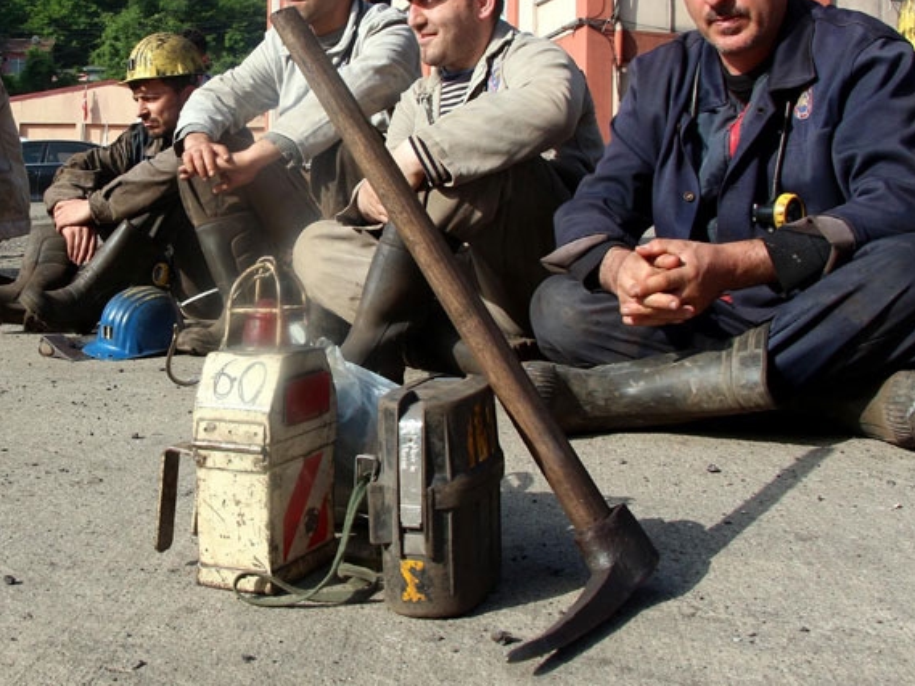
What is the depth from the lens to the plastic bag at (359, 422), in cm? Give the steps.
Edges: (331, 344), (341, 521)
True size across the line of sight ≈ 37.1 cm
Size in pixels = √((341 − 331)² + (521 − 344)²) = 177 px
Focal length ≈ 1200 px
Distance = focal length × true size / size in pixels = 1200 × 37.1 / 177 = 251.5 cm
